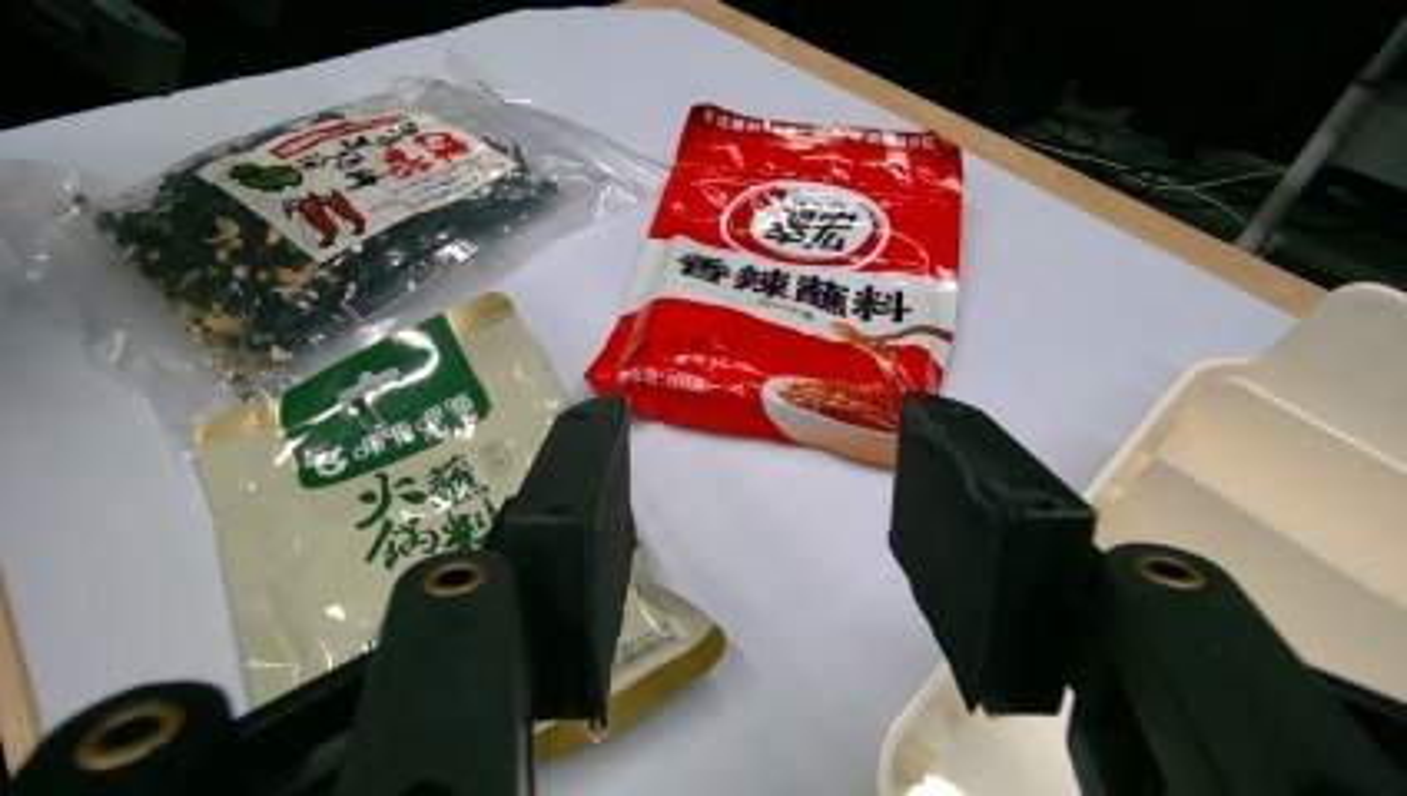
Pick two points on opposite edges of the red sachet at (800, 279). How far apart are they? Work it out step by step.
Real size: about 15.2 cm
Edge pixels: (643, 260), (956, 298)
Apparent size = sqrt((956 - 643)^2 + (298 - 260)^2) = 315 px
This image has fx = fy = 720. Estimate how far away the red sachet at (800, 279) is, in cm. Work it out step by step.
Distance = focal length * real size / apparent size = 720 * 15.2 / 315 = 34.7 cm
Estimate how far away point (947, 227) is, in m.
0.368
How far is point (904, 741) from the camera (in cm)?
16.7
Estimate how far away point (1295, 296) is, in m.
0.404
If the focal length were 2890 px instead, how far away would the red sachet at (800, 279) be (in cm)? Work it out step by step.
Distance = focal length * real size / apparent size = 2890 * 15.2 / 315 = 139.5 cm
